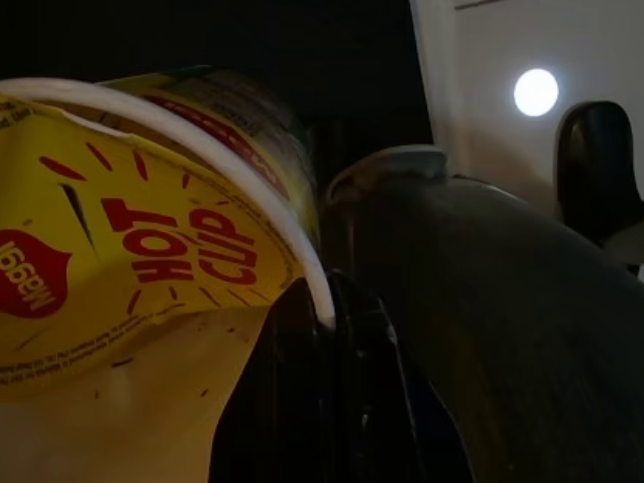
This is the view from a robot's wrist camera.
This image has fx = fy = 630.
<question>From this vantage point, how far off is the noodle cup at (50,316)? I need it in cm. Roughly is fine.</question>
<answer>Approximately 14 cm.</answer>
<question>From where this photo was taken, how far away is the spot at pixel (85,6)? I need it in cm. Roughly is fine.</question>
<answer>Around 56 cm.</answer>
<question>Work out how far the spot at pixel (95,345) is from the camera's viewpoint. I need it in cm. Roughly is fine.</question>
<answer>I'd say 15 cm.</answer>
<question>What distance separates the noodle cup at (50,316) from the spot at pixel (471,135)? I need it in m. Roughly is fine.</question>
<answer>Looks like 0.52 m.</answer>
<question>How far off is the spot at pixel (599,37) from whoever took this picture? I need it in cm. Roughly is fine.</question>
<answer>The spot at pixel (599,37) sits about 60 cm away.</answer>
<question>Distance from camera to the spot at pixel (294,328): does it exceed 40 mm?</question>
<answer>Yep</answer>
